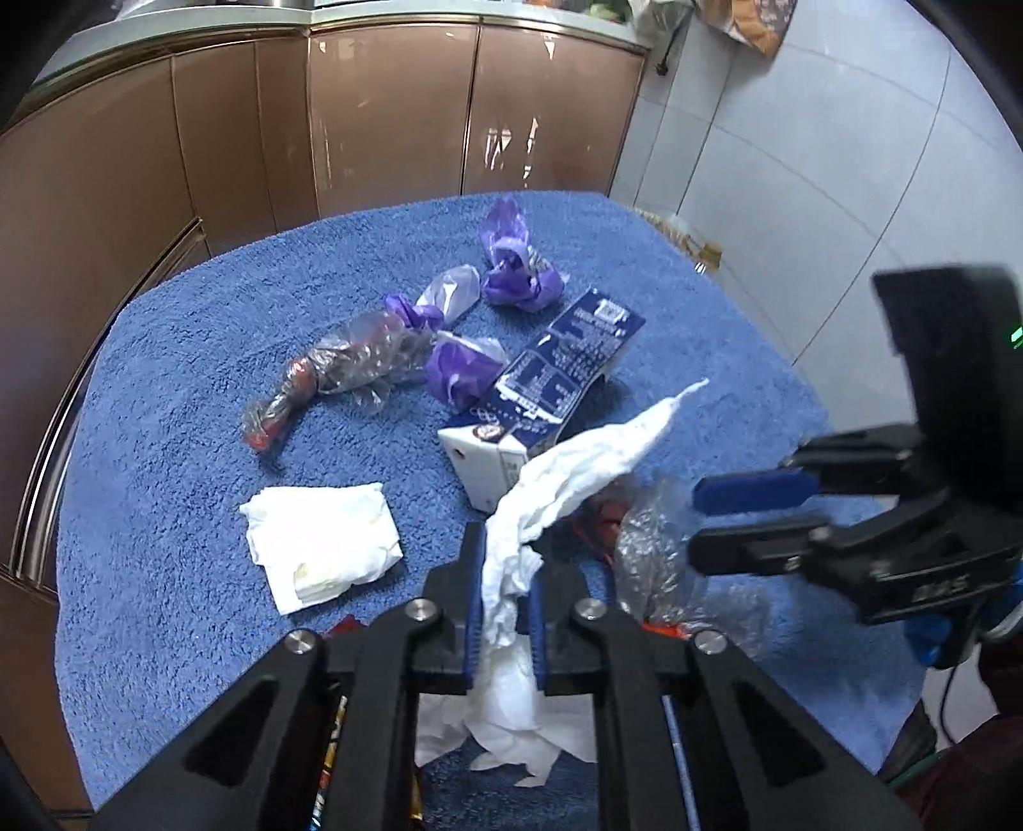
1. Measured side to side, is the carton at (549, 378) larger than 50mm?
No.
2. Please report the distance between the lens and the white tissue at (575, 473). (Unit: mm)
Depth: 133mm.
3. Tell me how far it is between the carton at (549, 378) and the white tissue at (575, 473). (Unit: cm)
About 6.1cm.
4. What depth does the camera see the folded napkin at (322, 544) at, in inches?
Close to 5.7in.
